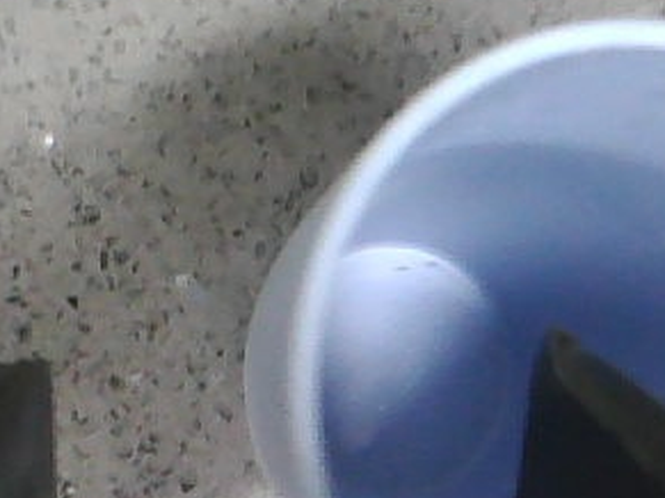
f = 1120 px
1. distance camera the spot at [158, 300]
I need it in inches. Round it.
8 inches
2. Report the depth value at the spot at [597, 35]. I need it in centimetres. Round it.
12 centimetres
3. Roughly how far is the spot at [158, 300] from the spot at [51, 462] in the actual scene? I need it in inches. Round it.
4 inches
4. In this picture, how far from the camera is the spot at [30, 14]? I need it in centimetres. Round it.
21 centimetres
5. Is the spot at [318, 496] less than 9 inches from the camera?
yes
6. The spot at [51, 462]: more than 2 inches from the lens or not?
yes
